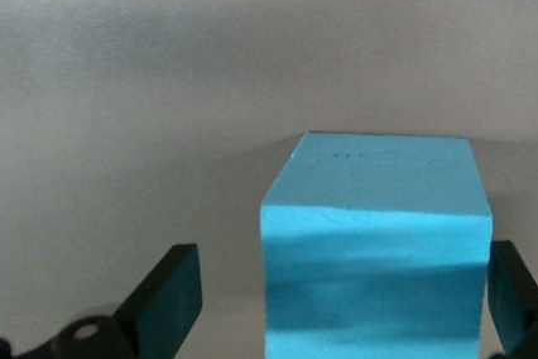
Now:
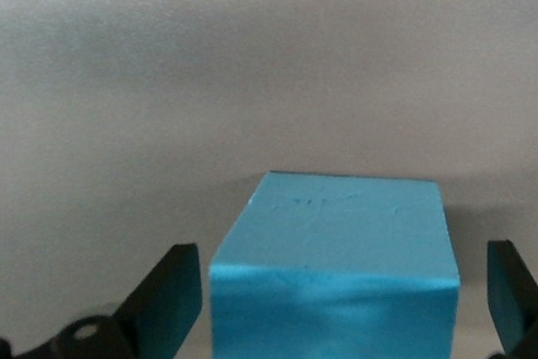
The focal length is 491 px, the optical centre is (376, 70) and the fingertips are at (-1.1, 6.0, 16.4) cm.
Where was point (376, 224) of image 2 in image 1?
[412, 173]
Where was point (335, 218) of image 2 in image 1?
[373, 168]
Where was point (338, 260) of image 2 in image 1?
[378, 202]
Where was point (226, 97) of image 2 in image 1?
[256, 77]
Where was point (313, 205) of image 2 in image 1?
[351, 158]
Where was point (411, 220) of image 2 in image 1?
[444, 169]
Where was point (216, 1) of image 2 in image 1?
out of view
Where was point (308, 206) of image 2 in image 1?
[347, 159]
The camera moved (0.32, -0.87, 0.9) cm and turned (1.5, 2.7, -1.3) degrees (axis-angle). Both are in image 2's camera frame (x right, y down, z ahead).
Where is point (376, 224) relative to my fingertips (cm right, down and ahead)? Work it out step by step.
In image 1: (412, 173)
Lens distortion: small
Without the rotation = (412, 173) rotated by (-1.5, -2.7, 1.3) degrees = (386, 187)
Disparity in y = 187 - 224 = -37 px
Pixels from centre = 187 - 70 = 117 px
Depth = (focal length * move down - pixels from centre * move ahead) / disparity = (491 * (-0.87) - 117 * 0.9) / (-37) = (-427.17 - 105.3) / (-37) = -532.47 / (-37) = 14.4 cm
Right of the camera = (x - centre x) * depth / focal length = (376 - 376) * 14.4 / 491 = 0.0 cm
Down from the camera = (y - centre y) * depth / focal length = (224 - 70) * 14.4 / 491 = 4.5 cm
Offset = (right, down, depth) - fingertips = (0.0, 4.5, 14.4) - (-1.1, 6.0, 16.4) = (1.1, -1.5, -2.0) cm
Would closing now pinch that exact spot? maybe
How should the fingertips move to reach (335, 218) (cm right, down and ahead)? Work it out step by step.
In image 1: (373, 168)
Lens distortion: small
Without the rotation = (373, 168) rotated by (-1.5, -2.7, 1.3) degrees = (347, 181)
Disparity in y = 181 - 218 = -37 px
Pixels from centre = 181 - 70 = 111 px
Depth = (focal length * move down - pixels from centre * move ahead) / disparity = (491 * (-0.87) - 111 * 0.9) / (-37) = (-427.17 - 99.9) / (-37) = -527.07 / (-37) = 14.2 cm
Right of the camera = (x - centre x) * depth / focal length = (335 - 376) * 14.2 / 491 = -1.2 cm
Down from the camera = (y - centre y) * depth / focal length = (218 - 70) * 14.2 / 491 = 4.3 cm
Offset = (right, down, depth) - fingertips = (-1.2, 4.3, 14.2) - (-1.1, 6.0, 16.4) = (-0.1, -1.7, -2.2) cm
Would closing now pinch that exact spot? no
